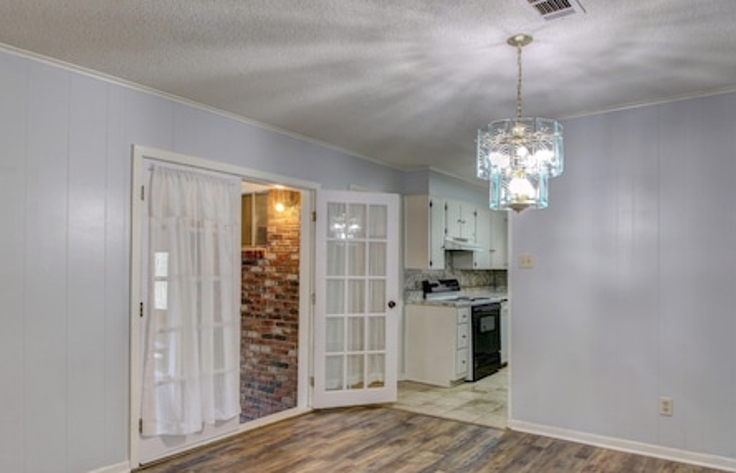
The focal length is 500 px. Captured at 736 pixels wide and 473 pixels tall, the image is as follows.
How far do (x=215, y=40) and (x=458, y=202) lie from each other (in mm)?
4107

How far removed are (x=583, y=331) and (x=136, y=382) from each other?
10.3 ft

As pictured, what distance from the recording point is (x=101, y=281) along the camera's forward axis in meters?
3.23

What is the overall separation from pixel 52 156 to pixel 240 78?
1.16 metres

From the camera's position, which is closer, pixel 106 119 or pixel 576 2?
pixel 576 2

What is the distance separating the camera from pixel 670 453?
320 centimetres

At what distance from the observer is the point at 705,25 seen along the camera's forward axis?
2372 millimetres

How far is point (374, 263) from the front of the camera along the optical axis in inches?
190

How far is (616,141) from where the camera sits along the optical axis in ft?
11.8

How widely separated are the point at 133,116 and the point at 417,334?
364 centimetres

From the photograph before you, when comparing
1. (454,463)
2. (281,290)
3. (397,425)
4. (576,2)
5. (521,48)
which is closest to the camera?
(576,2)

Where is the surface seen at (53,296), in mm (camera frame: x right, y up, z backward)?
(-1780, -355, -3021)

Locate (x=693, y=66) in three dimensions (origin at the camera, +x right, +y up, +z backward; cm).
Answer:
(189, 98, -284)

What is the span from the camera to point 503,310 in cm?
626

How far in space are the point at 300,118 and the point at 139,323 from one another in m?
1.92

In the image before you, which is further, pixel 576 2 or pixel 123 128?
pixel 123 128

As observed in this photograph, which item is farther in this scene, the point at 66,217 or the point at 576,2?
the point at 66,217

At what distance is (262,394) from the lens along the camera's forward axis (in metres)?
5.17

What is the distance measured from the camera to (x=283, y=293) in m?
5.10

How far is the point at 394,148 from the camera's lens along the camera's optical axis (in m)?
5.00

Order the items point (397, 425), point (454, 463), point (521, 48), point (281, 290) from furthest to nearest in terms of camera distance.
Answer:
point (281, 290) > point (397, 425) > point (454, 463) > point (521, 48)

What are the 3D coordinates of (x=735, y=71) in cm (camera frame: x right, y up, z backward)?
(218, 97, -289)

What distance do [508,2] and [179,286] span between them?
2.73 m
